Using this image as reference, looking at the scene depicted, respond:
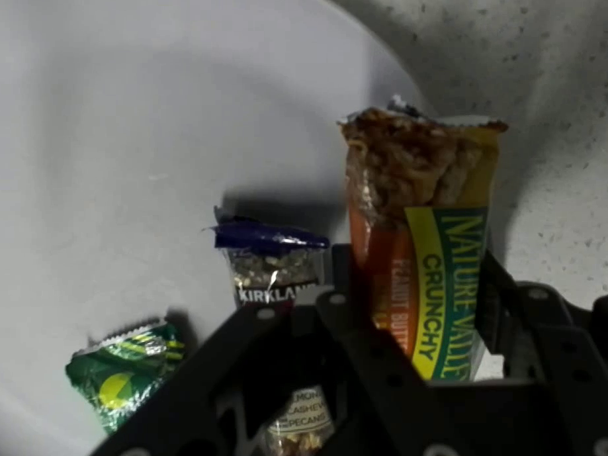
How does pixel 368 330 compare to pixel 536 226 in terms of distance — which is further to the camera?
pixel 536 226

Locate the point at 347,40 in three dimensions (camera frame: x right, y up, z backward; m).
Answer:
(0.014, 0.060, -0.154)

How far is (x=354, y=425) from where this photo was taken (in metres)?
0.084

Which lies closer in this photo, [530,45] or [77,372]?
[530,45]

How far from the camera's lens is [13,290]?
0.210 meters

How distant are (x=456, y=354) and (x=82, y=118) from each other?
0.154m

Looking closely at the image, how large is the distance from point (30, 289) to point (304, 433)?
0.132 metres

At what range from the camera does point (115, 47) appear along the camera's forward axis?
0.168 metres

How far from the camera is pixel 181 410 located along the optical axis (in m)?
0.089

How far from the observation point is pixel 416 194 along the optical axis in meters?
0.132

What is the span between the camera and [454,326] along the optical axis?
0.472ft

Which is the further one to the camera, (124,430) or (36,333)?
(36,333)

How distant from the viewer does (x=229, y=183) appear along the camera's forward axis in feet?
0.615

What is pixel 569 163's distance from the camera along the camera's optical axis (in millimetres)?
182

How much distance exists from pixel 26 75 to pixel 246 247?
0.321 ft

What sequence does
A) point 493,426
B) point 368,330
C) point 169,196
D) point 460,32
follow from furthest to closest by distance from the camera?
point 169,196 > point 460,32 > point 368,330 > point 493,426

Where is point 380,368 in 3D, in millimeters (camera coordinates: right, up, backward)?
(14, -26, -90)

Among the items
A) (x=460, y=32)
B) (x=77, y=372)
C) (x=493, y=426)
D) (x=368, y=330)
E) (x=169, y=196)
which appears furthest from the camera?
(x=77, y=372)

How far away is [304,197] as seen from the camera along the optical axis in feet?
0.619

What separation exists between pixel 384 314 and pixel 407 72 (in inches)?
3.08

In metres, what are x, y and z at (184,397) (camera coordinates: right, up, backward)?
(-0.022, -0.032, -0.092)

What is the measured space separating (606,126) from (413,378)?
0.473 feet

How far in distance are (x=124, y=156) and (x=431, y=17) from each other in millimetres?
123
